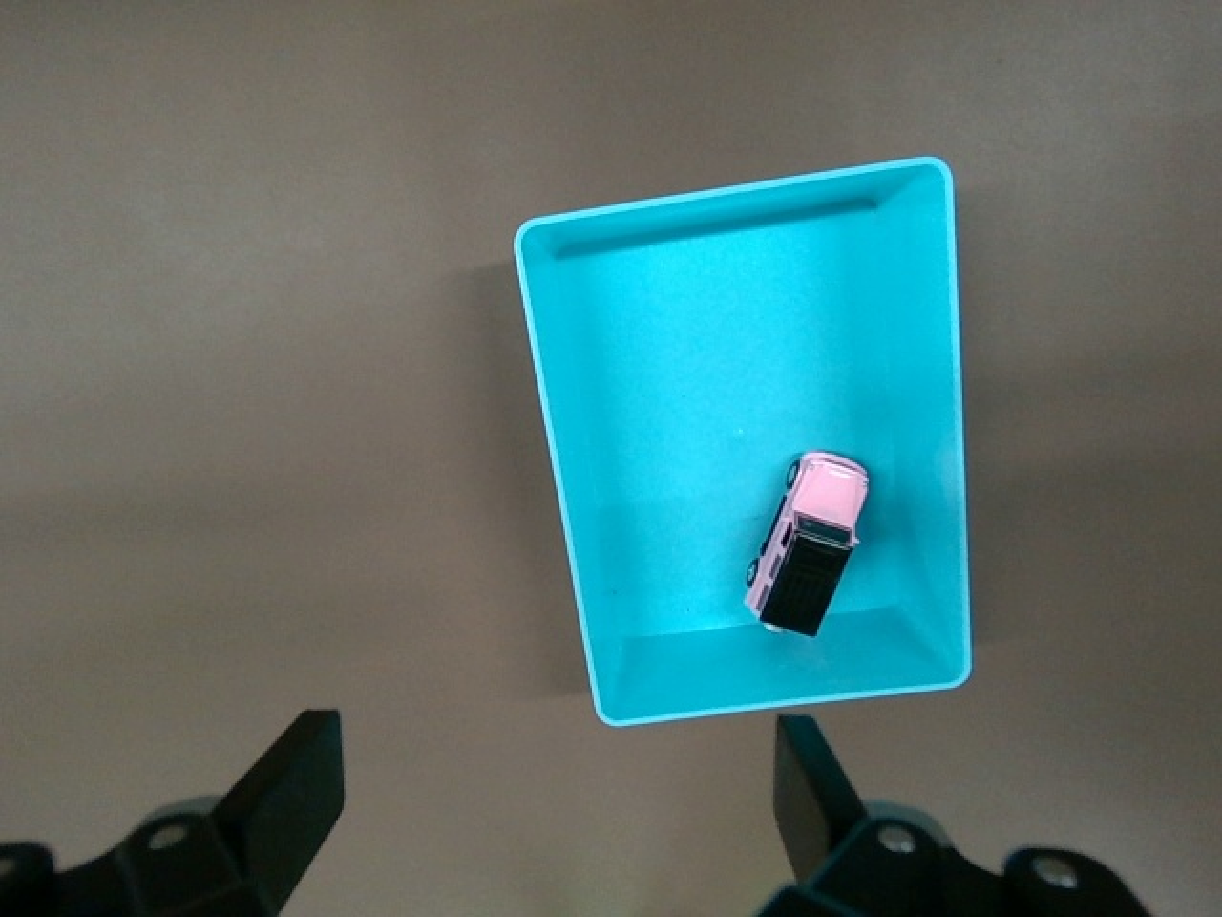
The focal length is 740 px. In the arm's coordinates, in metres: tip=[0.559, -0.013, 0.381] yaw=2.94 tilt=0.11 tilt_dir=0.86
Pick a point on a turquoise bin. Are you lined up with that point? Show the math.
Turquoise bin: pixel (722, 333)
Where the gripper would land: (623, 432)
Gap right in the picture ≈ 0.069 m
Gap up in the picture ≈ 0.071 m
Picture right, in the arm's axes = (cos(yaw), sin(yaw)) = (cos(2.94), sin(2.94)) = (-0.980, 0.200)
Picture up, in the arm's axes = (-sin(yaw), cos(yaw)) = (-0.200, -0.980)
Move = gap right × picture right + gap up × picture up = 0.069 × (-0.980, 0.200) + 0.071 × (-0.200, -0.980) = (-0.082, -0.056) m
Goal = tip + move = (0.559, -0.013) + (-0.082, -0.056) = (0.477, -0.069) m
Distance to move = √((-0.082)² + (-0.056)²) = 0.099 m
Lined up (within 0.02 m)? 0.099 ≥ 0.02, so no
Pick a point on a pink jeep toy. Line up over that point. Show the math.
Pink jeep toy: pixel (795, 572)
Where the gripper would land: (623, 432)
Gap right in the picture ≈ 0.116 m
Gap up in the picture ≈ -0.085 m
Picture right, in the arm's axes = (cos(yaw), sin(yaw)) = (cos(2.94), sin(2.94)) = (-0.980, 0.200)
Picture up, in the arm's axes = (-sin(yaw), cos(yaw)) = (-0.200, -0.980)
Move = gap right × picture right + gap up × picture up = 0.116 × (-0.980, 0.200) + (-0.085) × (-0.200, -0.980) = (-0.097, 0.106) m
Goal = tip + move = (0.559, -0.013) + (-0.097, 0.106) = (0.462, 0.093) m
Distance to move = √((-0.097)² + 0.106²) = 0.144 m
Lined up before the move (within 0.02 m)? 0.144 ≥ 0.02, so no
